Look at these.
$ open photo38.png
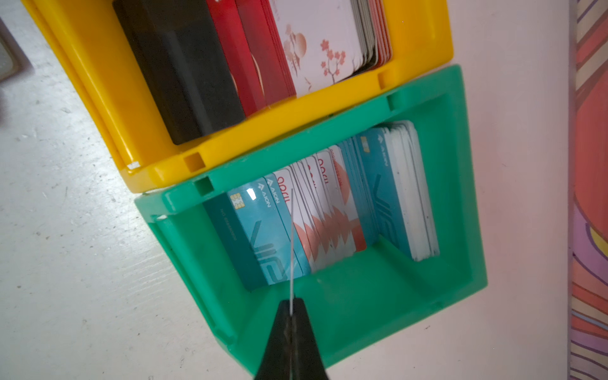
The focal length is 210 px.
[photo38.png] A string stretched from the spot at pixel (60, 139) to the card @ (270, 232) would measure 159mm.
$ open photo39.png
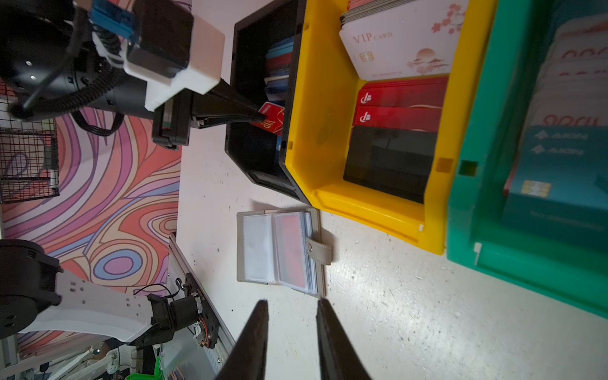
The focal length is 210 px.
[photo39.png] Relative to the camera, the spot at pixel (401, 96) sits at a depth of 193mm.
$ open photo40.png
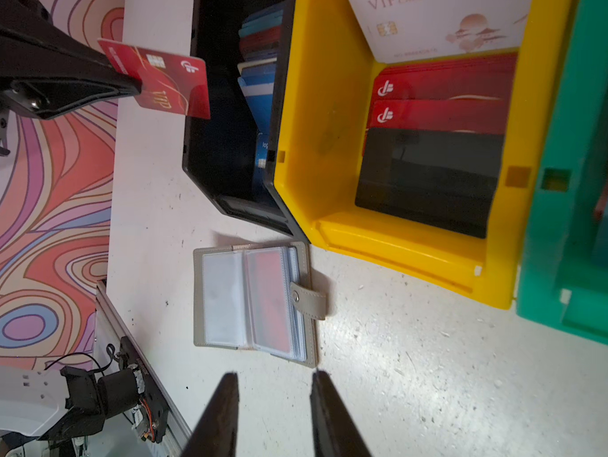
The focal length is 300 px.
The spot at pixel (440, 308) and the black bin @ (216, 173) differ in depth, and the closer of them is the spot at pixel (440, 308).
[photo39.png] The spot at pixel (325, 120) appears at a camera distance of 206mm.
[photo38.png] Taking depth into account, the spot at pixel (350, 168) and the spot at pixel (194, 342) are 201mm apart.
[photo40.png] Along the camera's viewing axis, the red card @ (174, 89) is 194mm out.
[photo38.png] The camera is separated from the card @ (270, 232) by 169mm.
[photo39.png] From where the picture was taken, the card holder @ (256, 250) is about 335mm away.
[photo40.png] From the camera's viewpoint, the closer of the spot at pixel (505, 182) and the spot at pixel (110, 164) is the spot at pixel (505, 182).
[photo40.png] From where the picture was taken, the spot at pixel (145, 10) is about 489mm away.
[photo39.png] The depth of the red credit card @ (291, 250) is 291mm.
